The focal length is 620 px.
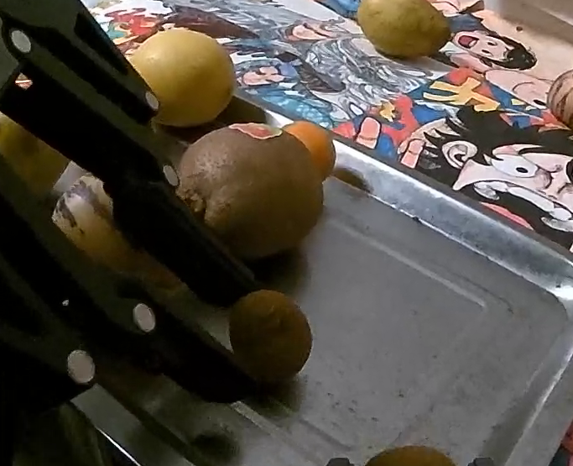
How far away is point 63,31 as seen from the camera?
0.167m

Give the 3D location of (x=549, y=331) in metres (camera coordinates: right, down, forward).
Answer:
(0.108, 0.040, 0.242)

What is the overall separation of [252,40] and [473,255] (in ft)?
0.820

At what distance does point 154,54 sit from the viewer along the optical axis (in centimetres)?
32.9

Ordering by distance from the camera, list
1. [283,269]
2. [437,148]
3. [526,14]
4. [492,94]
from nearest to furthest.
[283,269], [437,148], [492,94], [526,14]

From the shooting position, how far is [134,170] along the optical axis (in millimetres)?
181

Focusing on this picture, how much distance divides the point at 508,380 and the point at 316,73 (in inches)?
10.50

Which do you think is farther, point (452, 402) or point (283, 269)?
point (283, 269)

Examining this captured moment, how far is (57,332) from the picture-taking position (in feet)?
0.388

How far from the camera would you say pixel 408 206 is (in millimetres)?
303

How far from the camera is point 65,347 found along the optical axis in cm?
11.9

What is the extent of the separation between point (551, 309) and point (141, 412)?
0.174 meters

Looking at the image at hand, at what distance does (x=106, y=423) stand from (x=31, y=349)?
0.068 m

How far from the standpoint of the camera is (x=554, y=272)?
0.264 metres

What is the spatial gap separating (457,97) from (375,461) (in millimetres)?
340

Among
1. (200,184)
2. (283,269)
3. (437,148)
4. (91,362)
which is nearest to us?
(91,362)

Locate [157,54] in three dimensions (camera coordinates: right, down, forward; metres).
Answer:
(-0.072, -0.097, 0.328)

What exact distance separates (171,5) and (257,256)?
1.031ft

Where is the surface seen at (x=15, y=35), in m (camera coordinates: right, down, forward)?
(-0.072, -0.052, 0.148)

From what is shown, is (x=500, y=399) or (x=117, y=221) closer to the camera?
(x=117, y=221)

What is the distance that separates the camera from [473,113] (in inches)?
16.20

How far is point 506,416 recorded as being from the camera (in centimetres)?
20.1
